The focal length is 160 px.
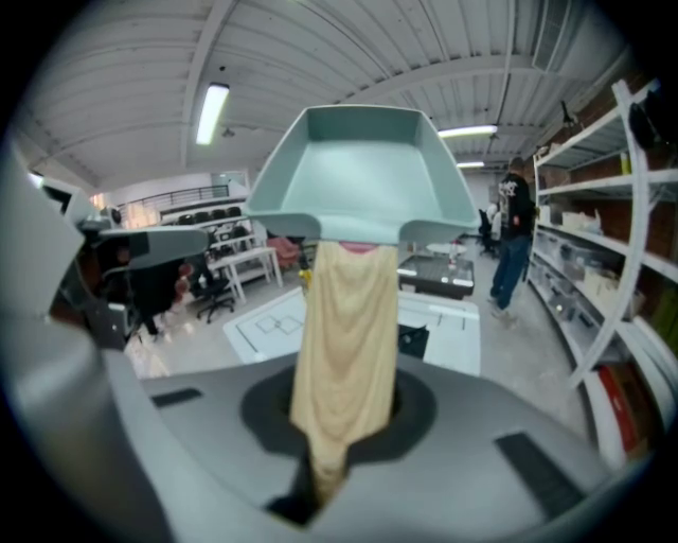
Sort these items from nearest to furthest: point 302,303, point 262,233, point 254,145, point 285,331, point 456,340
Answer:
1. point 456,340
2. point 285,331
3. point 302,303
4. point 254,145
5. point 262,233

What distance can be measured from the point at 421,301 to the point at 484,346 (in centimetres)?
124.0

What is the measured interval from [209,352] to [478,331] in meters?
2.31

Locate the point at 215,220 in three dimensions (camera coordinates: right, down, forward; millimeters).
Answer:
(-2547, -924, 2583)

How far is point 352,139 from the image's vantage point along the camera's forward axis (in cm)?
13.8

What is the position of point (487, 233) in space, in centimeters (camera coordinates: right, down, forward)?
(359.7, -82.3, 314.0)

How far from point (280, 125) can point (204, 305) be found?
139.58 inches

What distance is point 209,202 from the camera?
243.4cm

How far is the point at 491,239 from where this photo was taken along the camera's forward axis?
9.931ft

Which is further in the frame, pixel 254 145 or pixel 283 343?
pixel 254 145

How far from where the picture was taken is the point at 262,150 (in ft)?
9.50

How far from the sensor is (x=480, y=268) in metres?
2.61

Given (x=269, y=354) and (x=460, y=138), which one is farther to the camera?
(x=460, y=138)

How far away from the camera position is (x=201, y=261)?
78.80 inches

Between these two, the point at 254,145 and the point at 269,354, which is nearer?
the point at 269,354

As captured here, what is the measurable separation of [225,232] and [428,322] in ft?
12.09

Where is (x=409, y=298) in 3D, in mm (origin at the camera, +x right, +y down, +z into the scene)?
(272, 133, 629)

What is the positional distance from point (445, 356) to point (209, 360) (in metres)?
2.10

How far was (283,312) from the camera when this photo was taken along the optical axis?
62.7 cm

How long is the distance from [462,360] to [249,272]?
13.137 ft

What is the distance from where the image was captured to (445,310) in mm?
514

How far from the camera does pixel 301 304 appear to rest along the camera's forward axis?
26.58 inches

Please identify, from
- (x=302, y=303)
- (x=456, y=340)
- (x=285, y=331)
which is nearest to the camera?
(x=456, y=340)
